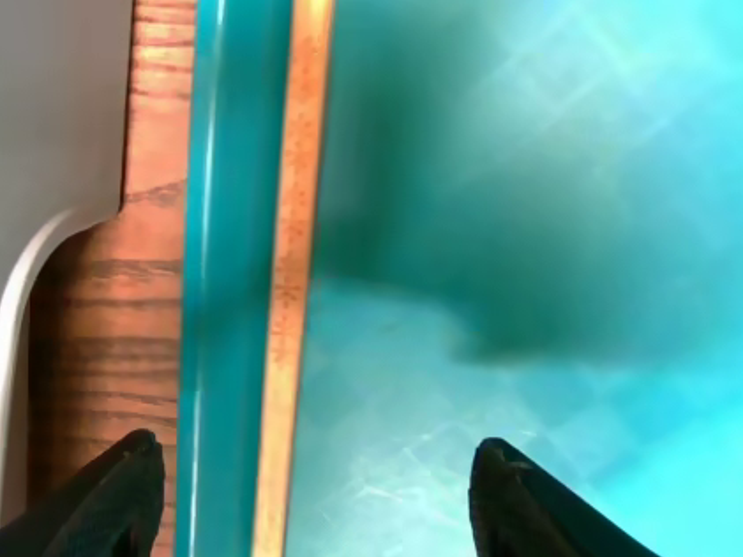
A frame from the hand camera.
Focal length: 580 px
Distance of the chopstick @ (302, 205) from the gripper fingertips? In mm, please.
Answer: Approximately 46 millimetres.
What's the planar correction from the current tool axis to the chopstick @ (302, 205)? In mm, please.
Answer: 2 millimetres to the left; 33 millimetres up.
